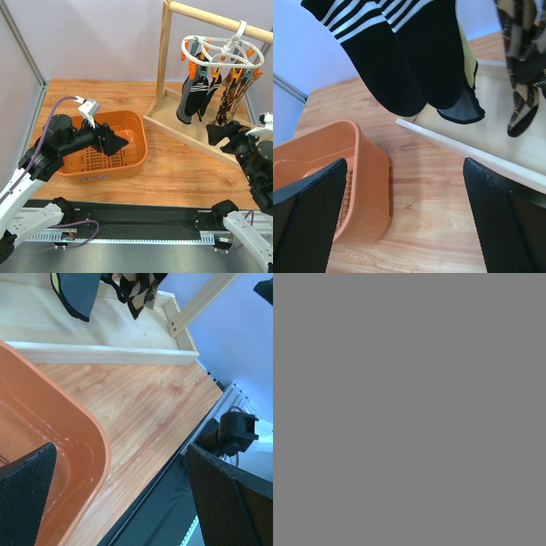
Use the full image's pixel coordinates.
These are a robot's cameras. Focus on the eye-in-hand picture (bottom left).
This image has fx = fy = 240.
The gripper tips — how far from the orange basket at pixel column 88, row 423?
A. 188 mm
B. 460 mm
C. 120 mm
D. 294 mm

A.

